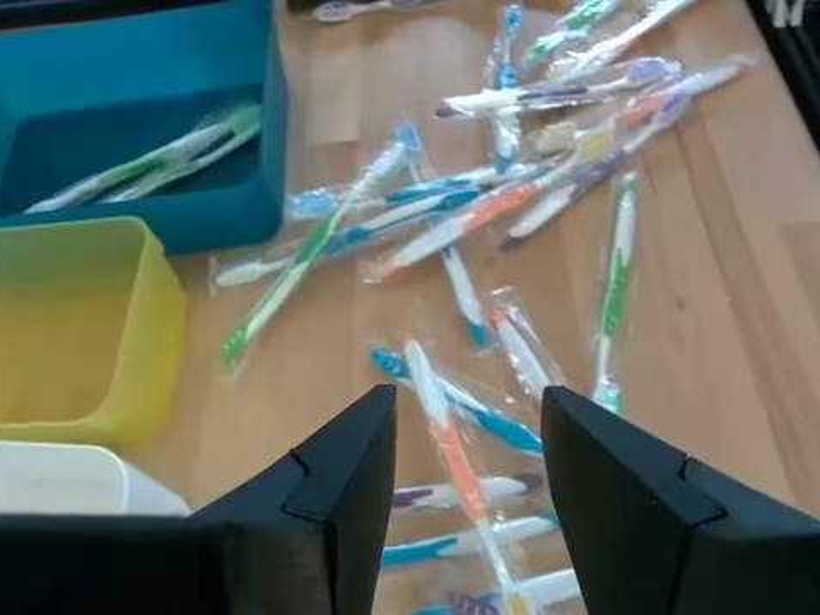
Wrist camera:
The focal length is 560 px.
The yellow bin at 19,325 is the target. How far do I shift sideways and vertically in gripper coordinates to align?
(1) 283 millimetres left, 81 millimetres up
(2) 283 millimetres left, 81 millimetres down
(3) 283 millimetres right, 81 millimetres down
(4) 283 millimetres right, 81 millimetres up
(2)
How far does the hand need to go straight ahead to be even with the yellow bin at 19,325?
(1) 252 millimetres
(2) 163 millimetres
(1)
